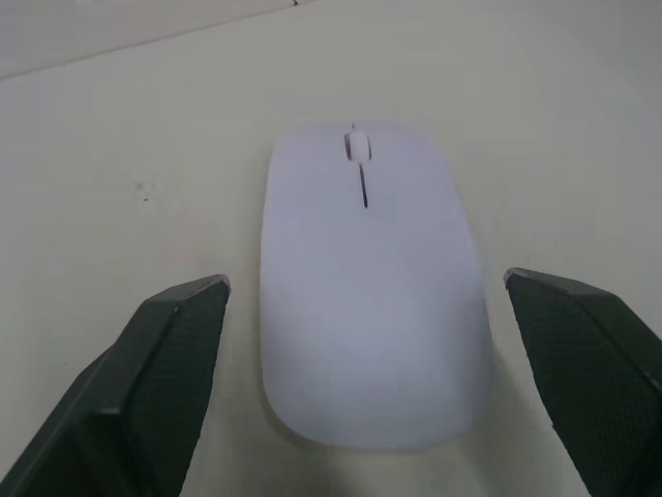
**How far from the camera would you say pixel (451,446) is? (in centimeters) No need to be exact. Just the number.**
10

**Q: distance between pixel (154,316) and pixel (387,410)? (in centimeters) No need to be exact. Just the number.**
5

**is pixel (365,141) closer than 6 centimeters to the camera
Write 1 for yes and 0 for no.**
0

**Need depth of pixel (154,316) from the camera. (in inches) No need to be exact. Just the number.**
3

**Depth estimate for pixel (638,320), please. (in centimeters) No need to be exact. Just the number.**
7

